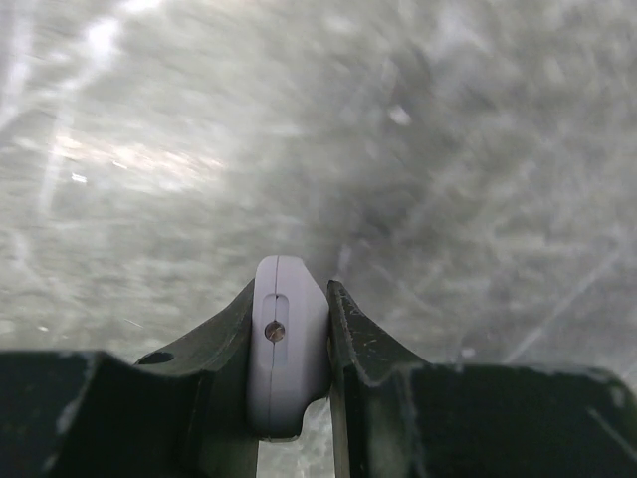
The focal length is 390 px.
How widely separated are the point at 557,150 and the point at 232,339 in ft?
0.553

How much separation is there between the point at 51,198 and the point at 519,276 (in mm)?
232

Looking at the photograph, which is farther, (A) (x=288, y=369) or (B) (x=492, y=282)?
(B) (x=492, y=282)

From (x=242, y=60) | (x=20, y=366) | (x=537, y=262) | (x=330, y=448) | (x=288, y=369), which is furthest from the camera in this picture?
(x=330, y=448)

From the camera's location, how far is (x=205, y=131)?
16.5 cm

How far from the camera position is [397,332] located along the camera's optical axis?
8.54 inches

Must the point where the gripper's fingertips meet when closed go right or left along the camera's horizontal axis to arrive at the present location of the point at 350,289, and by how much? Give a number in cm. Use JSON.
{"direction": "right", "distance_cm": 2.3}

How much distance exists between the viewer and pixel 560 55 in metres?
0.159

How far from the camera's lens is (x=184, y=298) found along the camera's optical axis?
0.200 meters

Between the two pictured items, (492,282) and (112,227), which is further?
(492,282)

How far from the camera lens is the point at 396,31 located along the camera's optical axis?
15.2cm

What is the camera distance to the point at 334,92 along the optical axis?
0.527ft

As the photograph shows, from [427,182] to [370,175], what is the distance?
0.027 metres

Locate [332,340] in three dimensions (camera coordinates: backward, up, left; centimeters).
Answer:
(-10.5, -2.7, -0.4)

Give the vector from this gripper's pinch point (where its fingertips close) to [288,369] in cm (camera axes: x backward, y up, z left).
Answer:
(5.5, -1.3, 0.1)

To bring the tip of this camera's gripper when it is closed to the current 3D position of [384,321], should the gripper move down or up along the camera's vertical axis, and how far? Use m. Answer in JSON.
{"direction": "down", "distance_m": 0.026}

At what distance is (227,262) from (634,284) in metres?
0.219

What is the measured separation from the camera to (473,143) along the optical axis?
6.81 inches

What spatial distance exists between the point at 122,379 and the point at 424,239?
16.9 cm

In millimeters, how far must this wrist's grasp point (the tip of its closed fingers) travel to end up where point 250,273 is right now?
54

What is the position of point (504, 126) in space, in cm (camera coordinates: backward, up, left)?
(-17.0, 5.0, -8.2)

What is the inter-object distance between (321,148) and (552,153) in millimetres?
106

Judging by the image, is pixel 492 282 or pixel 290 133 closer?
pixel 290 133

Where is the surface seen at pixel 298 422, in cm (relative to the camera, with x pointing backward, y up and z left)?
(-9.4, -4.4, 0.5)

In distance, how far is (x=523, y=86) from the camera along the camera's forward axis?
0.163 m

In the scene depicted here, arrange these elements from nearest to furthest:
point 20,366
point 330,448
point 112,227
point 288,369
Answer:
point 20,366 → point 288,369 → point 112,227 → point 330,448

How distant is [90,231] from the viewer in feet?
0.596
